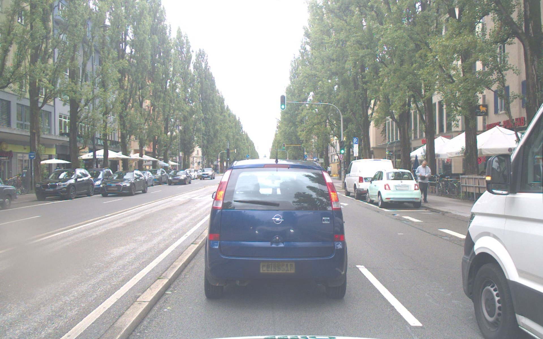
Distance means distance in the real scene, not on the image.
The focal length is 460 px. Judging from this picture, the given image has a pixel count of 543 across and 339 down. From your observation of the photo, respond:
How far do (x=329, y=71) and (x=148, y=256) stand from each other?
46858 mm

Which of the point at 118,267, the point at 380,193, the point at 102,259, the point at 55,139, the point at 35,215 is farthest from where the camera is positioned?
the point at 55,139

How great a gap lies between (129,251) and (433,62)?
591 inches

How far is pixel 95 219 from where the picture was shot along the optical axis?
14.2m

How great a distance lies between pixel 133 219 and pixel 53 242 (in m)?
3.94

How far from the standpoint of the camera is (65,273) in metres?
6.15

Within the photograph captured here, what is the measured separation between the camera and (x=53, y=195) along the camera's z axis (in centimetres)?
2465

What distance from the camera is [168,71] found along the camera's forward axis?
222ft

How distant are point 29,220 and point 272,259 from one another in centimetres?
1237

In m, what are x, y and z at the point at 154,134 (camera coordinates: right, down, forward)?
(-16.04, -4.08, 60.46)

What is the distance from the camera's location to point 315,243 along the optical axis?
16.2ft

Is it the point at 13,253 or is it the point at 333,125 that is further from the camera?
the point at 333,125

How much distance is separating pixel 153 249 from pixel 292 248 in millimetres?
3958

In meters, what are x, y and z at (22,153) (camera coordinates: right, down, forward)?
(-22.67, -1.14, 40.85)

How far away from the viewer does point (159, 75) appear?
61.5 metres

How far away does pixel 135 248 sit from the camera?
8140 millimetres

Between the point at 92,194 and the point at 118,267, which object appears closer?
the point at 118,267

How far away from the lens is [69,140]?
4641 centimetres

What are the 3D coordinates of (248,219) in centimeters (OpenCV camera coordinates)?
(-30, 55, 493)

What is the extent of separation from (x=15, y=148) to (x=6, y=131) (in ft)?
15.3

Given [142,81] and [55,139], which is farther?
[142,81]

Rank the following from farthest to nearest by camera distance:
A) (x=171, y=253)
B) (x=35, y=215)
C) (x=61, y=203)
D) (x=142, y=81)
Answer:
1. (x=142, y=81)
2. (x=61, y=203)
3. (x=35, y=215)
4. (x=171, y=253)

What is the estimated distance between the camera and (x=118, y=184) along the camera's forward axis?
90.0 ft
